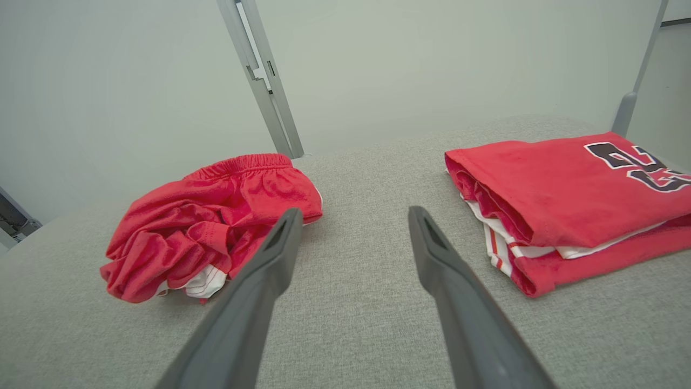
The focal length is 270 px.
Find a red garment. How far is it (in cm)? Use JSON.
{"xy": [197, 225], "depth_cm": 23.5}
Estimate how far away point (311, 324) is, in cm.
21.2
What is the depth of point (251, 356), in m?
0.06
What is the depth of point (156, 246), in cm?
21.7
